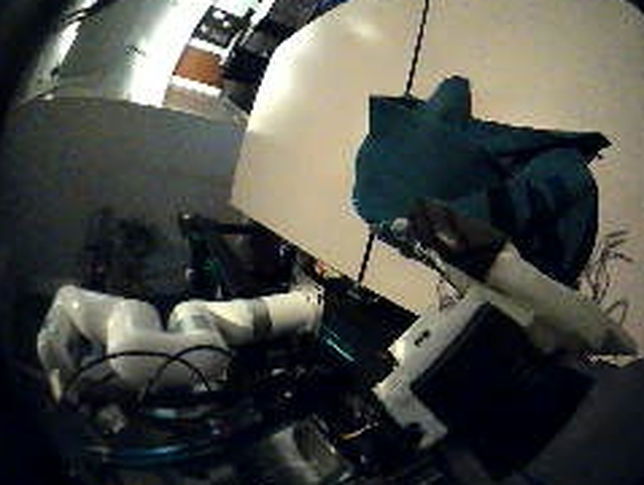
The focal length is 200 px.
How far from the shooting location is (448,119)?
208 millimetres

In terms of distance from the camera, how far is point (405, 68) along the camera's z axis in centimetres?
27.1

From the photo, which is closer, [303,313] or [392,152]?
[392,152]

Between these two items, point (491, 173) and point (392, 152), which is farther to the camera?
point (392, 152)

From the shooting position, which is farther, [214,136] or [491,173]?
[214,136]

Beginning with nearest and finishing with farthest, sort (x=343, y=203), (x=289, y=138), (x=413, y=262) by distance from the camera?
(x=413, y=262) < (x=343, y=203) < (x=289, y=138)

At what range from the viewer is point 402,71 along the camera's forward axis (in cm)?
27.5

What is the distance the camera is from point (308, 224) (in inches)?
18.50

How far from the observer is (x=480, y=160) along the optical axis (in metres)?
0.131

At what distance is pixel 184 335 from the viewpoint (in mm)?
287

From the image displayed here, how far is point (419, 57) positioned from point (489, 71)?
0.138m

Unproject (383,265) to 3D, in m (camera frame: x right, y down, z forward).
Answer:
(0.099, 0.038, 0.318)

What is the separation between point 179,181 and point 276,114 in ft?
5.123

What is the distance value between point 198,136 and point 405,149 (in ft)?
6.589

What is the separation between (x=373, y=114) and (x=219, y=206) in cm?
218.3

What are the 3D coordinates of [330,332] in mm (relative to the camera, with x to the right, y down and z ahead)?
(15, 224, 487)

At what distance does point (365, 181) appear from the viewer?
24.1 cm

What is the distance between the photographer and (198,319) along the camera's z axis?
1.084 feet

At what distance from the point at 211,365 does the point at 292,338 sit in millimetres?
266

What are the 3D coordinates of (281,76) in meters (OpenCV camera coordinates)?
(-0.191, -0.659, 0.679)

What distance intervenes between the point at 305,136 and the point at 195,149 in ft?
5.478

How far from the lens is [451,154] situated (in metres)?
0.146

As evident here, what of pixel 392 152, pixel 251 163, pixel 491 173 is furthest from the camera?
pixel 251 163
